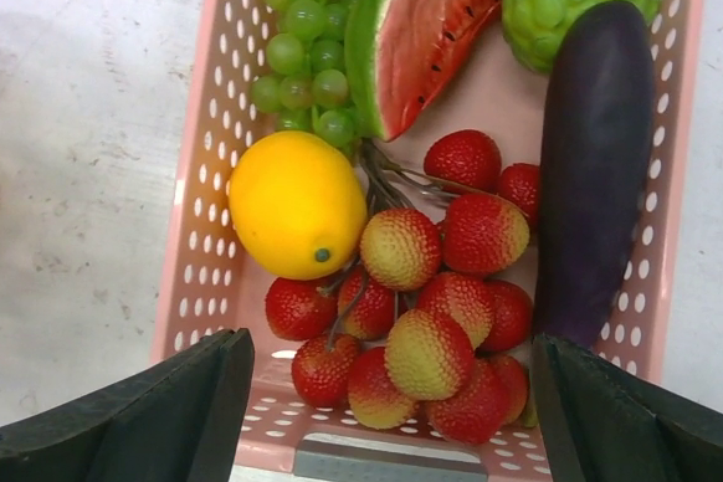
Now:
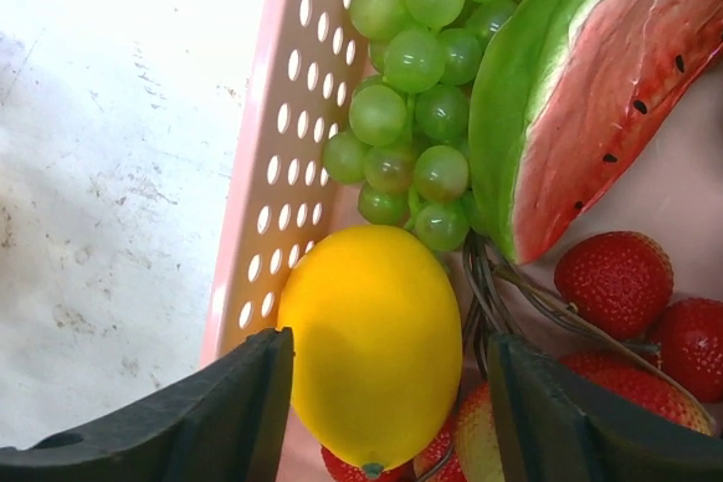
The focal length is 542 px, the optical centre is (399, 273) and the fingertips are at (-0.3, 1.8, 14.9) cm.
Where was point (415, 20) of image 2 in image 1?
out of view
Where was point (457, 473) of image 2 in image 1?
[370, 305]
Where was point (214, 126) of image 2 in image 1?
[168, 100]
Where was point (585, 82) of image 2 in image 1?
[408, 11]
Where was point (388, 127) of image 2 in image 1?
[293, 56]
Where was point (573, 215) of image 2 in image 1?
[419, 106]
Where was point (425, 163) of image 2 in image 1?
[319, 80]
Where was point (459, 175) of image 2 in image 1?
[342, 85]
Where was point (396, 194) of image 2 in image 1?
[303, 108]
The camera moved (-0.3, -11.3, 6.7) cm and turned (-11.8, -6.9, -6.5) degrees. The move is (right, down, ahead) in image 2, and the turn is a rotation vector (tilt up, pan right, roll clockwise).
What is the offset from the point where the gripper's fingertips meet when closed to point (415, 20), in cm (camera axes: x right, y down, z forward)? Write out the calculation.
Same point in image 1: out of view, so can't triangulate
Depth by eye ≈ 16.5 cm
Right of the camera = (x − centre x) × depth ÷ focal length = (415 − 399) × 16.5 ÷ 542 = 0.5 cm
Down from the camera = (y − centre y) × depth ÷ focal length = (20 − 273) × 16.5 ÷ 542 = -7.7 cm
From the fingertips = (right, down, depth) − fingertips = (0.5, -7.7, 16.5) − (-0.3, 1.8, 14.9) = (0.8, -9.5, 1.6) cm
Between the fingers? no
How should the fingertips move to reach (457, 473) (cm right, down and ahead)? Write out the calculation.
Same point in image 1: (370, 305)
Lens distortion: small
Without the rotation = (370, 305) rotated by (11.8, 6.9, 6.5) degrees = (438, 193)
Disparity in y = 193 − 473 = -280 px
Pixels from centre = 193 − 273 = -80 px
Depth = (focal length × move down − pixels from centre × move ahead) ÷ disparity = (542 × (-11.3) − (-80) × 6.7) ÷ (-280) = (-6124.6 − (-536)) ÷ (-280) = -5588.6 ÷ (-280) = 20.0 cm
Right of the camera = (x − centre x) × depth ÷ focal length = (457 − 399) × 20.0 ÷ 542 = 2.1 cm
Down from the camera = (y − centre y) × depth ÷ focal length = (473 − 273) × 20.0 ÷ 542 = 7.4 cm
From the fingertips = (right, down, depth) − fingertips = (2.1, 7.4, 20.0) − (-0.3, 1.8, 14.9) = (2.4, 5.6, 5.1) cm
Between the fingers? no
